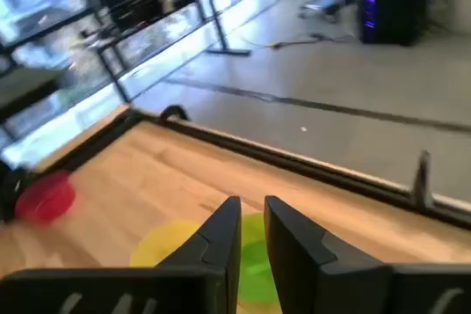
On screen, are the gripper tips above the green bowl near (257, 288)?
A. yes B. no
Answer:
A
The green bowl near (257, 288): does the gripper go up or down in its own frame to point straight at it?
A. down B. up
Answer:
A
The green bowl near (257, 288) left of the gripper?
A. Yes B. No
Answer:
B
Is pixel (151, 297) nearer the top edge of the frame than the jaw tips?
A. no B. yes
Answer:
A
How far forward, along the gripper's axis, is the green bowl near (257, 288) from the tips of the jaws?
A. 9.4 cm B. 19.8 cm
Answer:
B
